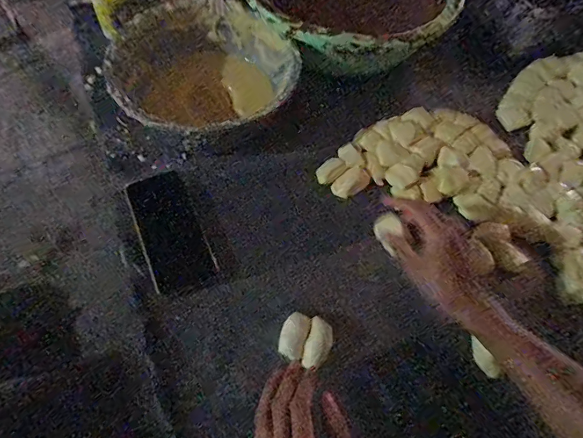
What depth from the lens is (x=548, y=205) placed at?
59.5 cm

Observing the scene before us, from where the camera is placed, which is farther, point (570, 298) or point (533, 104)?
point (533, 104)

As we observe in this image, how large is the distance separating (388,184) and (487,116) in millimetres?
231

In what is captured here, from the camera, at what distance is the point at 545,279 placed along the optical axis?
0.543m

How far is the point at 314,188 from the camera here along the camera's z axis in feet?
1.958

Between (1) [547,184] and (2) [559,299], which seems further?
(1) [547,184]

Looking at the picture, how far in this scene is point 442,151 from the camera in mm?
621

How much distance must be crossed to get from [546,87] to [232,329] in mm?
645

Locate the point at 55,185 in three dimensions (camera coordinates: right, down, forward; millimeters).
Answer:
(-903, -127, 1511)

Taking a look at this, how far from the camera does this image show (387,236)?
0.499 m

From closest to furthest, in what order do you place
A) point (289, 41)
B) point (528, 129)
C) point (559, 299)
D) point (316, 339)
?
point (316, 339)
point (559, 299)
point (289, 41)
point (528, 129)

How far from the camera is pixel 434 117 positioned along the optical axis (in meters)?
0.654

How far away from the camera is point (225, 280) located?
1.772 ft

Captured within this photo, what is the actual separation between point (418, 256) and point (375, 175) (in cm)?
16.6

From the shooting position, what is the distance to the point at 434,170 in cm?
60.0

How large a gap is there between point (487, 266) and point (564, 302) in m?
0.096

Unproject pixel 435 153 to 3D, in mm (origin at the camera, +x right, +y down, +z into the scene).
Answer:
(209, -96, 621)

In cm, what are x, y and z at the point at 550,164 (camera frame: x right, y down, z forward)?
(37.4, -8.0, 62.6)

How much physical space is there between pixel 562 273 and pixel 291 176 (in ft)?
1.214

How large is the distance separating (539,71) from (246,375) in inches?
27.27

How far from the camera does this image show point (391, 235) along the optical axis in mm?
497

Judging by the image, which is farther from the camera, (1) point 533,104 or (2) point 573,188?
(1) point 533,104

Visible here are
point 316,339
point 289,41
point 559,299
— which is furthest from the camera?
point 289,41
